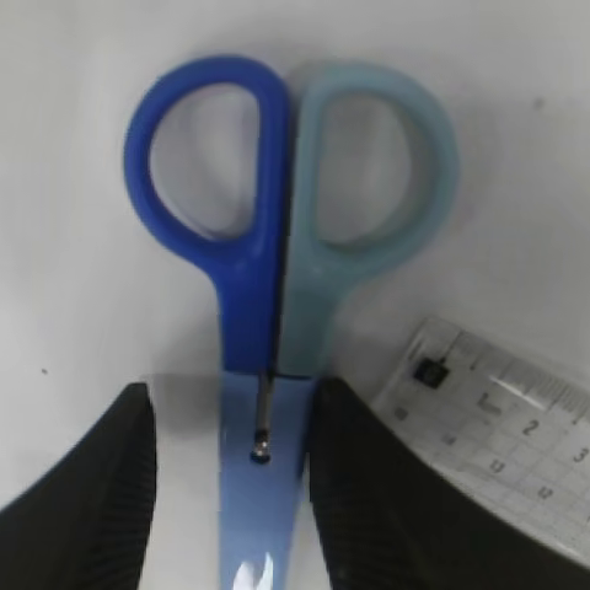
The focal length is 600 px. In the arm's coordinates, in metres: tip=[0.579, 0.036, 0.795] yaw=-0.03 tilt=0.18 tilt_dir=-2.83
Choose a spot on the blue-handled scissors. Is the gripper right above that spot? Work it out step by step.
Blue-handled scissors: pixel (271, 307)
Where the gripper would land: (230, 398)
Error right in the picture ≈ 0.007 m
Error up in the picture ≈ 0.024 m
Picture right, in the arm's axes = (cos(yaw), sin(yaw)) = (cos(-0.03), sin(-0.03)) = (1.000, -0.030)
Picture up, in the arm's axes = (-sin(yaw), cos(yaw)) = (0.030, 1.000)
Move = error right × picture right + error up × picture up = 0.007 × (1.000, -0.030) + 0.024 × (0.030, 1.000) = (0.008, 0.024) m
New position = tip + move = (0.579, 0.036) + (0.008, 0.024) = (0.587, 0.060) m
Distance to move = √(0.008² + 0.024²) = 0.025 m
Lined up (within 0.02 m)? 0.025 ≥ 0.02, so no
